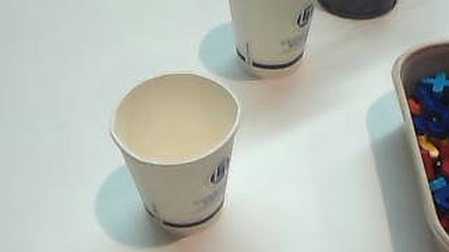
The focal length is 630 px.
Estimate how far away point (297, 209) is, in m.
0.420
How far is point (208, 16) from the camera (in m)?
0.557
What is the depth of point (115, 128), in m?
0.360
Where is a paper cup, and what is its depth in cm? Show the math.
Position in the image: (176, 123)
Opposite edges: (156, 221), (183, 74)
Size in the image = sqrt((183 - 156)^2 + (221 - 74)^2) = 149 px
Actual size ≈ 9.4 cm
Distance = focal length * actual size / size in the image = 630 * 9.4 / 149 = 39.7 cm
